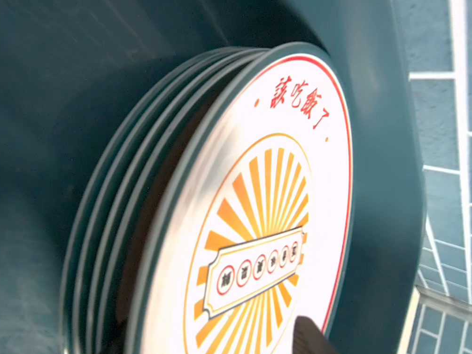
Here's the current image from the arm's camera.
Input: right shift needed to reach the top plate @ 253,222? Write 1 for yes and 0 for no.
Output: 1
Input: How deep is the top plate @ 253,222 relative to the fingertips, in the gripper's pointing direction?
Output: It's 2.0 inches.
